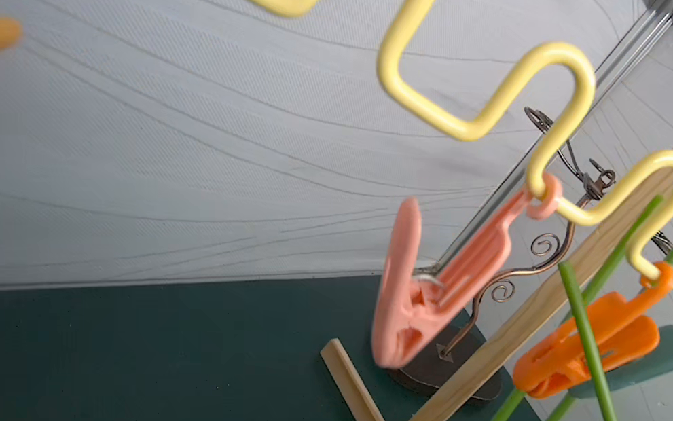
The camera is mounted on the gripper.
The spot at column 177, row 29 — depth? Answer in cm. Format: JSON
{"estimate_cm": 37.3}
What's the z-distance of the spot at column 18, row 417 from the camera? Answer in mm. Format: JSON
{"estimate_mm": 377}
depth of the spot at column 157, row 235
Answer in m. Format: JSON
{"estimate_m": 0.498}
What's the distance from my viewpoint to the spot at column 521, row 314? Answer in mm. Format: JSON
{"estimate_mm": 359}
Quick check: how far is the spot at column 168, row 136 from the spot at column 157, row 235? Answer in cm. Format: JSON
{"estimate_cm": 10.8}
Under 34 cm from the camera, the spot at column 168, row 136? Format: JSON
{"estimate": false}
